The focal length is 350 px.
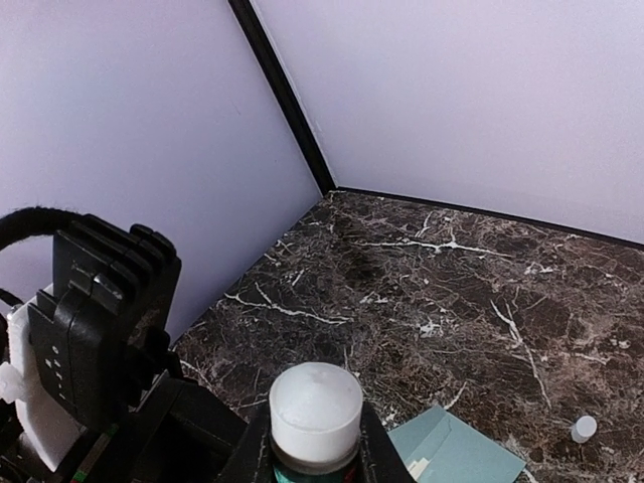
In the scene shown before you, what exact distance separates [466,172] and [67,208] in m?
0.686

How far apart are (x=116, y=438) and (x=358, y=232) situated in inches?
23.71

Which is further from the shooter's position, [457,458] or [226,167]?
[226,167]

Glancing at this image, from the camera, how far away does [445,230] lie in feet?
1.835

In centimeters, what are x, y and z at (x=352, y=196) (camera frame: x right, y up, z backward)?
(8.8, 10.1, -75.4)

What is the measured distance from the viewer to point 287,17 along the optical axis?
0.572 meters

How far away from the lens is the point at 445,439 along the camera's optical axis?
12.30 inches

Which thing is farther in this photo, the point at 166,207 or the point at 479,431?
the point at 166,207

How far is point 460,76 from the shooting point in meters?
0.444

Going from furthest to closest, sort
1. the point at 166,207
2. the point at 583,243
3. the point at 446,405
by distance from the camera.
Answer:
the point at 166,207 → the point at 583,243 → the point at 446,405

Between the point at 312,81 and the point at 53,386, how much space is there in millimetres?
700

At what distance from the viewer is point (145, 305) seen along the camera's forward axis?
70mm

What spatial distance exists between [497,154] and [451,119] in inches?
3.71

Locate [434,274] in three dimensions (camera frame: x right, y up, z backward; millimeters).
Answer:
(184, -48, -499)

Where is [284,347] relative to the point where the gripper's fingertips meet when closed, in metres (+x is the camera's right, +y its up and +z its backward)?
(-0.043, -0.108, -0.414)

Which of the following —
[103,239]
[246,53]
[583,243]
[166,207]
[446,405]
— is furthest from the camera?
[246,53]

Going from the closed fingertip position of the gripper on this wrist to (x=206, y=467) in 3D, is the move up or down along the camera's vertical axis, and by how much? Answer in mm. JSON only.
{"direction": "down", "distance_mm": 33}

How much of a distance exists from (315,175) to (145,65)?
47.2 centimetres

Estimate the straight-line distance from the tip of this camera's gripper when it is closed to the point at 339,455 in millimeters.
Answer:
28

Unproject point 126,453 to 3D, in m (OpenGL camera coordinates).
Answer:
(-0.048, -0.054, -0.068)

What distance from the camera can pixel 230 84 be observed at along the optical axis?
0.638 metres

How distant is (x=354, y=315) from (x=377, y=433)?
44.1 centimetres

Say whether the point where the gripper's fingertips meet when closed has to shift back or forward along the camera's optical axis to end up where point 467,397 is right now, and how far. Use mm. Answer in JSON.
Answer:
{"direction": "forward", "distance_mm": 245}

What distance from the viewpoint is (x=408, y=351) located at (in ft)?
1.381

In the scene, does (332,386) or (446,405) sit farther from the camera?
(446,405)

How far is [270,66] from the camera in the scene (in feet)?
2.199

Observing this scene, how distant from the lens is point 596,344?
30.2cm
